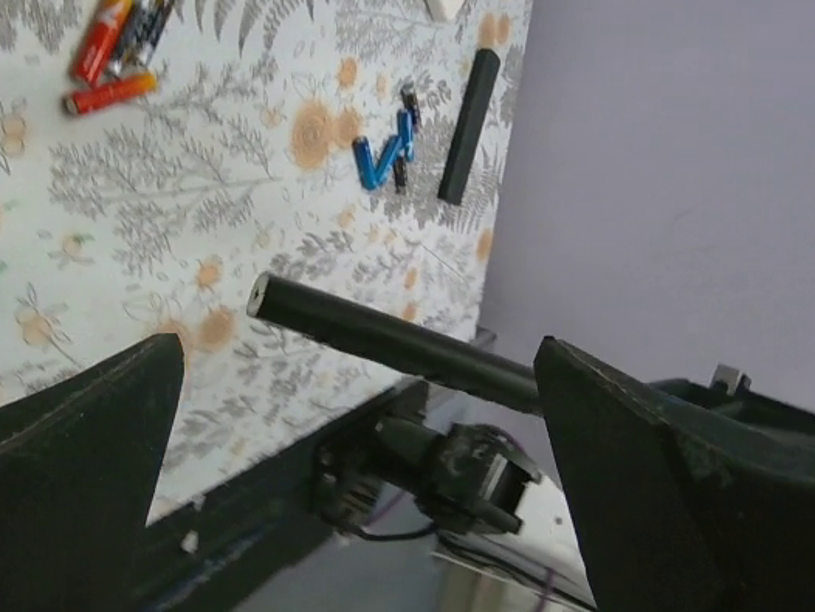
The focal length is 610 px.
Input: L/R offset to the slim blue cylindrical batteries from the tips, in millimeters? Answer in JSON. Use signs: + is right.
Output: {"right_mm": 16}
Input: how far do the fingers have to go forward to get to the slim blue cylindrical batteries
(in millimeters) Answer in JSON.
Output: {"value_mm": 299}
